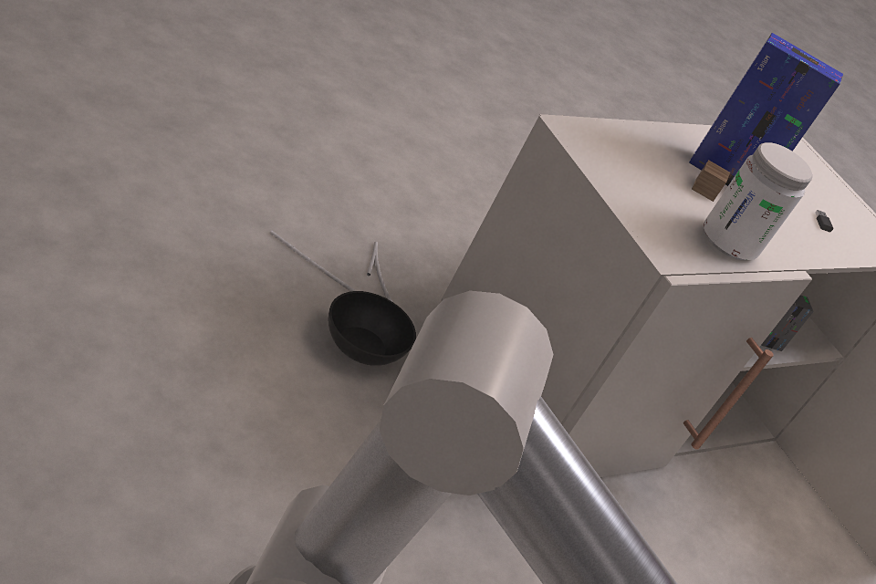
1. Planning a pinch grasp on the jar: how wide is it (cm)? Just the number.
7
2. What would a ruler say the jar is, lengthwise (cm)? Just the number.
13
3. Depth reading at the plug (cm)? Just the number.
142
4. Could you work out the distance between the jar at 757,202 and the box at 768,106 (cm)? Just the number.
16
